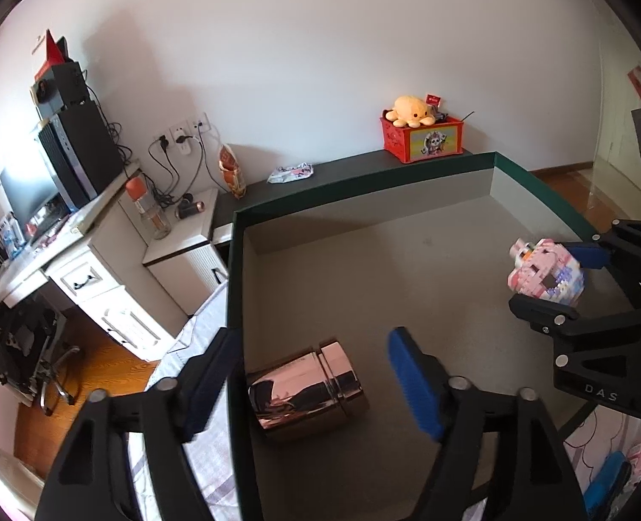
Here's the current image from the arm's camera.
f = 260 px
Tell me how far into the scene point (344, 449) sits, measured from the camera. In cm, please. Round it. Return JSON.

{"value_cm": 12}

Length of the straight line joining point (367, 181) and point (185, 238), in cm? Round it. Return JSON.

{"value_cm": 82}

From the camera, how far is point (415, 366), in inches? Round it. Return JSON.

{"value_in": 3}

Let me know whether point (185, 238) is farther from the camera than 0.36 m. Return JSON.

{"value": true}

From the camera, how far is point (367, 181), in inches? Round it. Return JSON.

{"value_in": 9}

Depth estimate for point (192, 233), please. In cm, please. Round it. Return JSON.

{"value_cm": 86}

